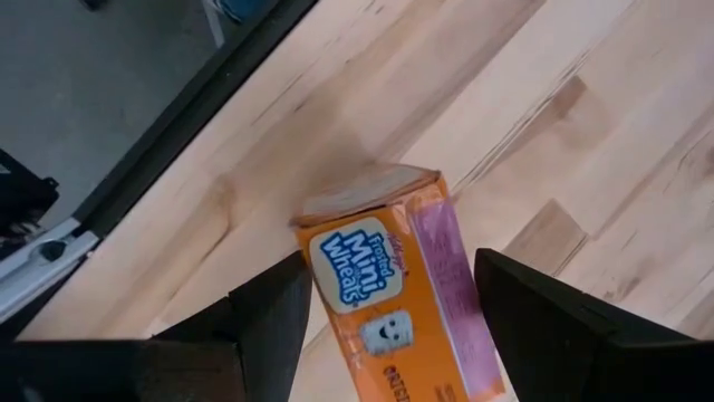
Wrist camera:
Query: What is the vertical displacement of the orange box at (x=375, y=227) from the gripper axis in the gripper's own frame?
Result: up 1.5 cm
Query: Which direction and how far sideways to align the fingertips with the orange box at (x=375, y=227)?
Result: left 0.7 cm
